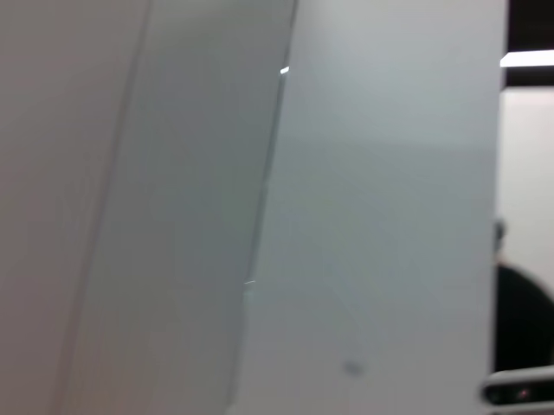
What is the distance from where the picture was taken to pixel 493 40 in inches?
36.26

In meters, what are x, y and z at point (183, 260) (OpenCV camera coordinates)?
(-0.125, 0.072, 0.746)

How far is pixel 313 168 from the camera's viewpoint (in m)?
0.963

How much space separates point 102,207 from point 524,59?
3.688 metres

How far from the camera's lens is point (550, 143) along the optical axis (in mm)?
3019

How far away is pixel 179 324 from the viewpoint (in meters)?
0.745

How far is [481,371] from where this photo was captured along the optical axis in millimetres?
792

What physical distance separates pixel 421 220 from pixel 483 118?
0.201 m

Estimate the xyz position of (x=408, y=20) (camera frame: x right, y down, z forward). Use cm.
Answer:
(25.3, -35.1, 98.1)

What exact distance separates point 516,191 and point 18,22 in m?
3.012

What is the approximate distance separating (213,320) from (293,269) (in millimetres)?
174

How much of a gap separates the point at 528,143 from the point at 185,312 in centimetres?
285.0

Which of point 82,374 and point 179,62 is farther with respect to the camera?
point 179,62

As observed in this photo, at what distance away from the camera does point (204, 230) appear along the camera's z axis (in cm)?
79.7

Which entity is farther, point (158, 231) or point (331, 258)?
point (331, 258)

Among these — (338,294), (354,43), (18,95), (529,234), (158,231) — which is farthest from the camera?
(529,234)

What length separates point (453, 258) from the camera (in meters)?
0.844

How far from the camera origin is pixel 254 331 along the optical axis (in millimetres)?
920

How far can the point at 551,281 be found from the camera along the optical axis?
2.846 metres

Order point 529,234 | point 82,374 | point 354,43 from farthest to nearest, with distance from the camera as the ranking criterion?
point 529,234
point 354,43
point 82,374

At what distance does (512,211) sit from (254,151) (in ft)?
8.193

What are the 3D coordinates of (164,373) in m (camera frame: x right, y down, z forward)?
(-0.144, 0.222, 0.717)

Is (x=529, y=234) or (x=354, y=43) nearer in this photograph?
(x=354, y=43)
